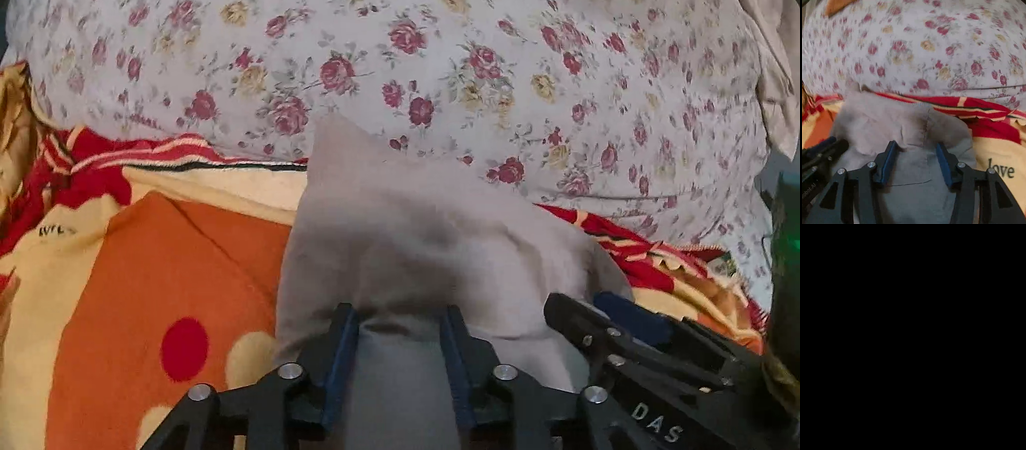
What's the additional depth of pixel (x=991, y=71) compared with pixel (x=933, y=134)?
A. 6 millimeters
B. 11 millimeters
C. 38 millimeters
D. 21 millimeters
C
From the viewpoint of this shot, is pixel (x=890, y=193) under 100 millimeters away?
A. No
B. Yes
B
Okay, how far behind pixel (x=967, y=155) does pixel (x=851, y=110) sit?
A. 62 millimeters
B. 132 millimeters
A
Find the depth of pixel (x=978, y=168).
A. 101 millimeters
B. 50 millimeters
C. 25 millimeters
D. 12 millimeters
A
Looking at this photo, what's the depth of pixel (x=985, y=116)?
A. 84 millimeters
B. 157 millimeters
B
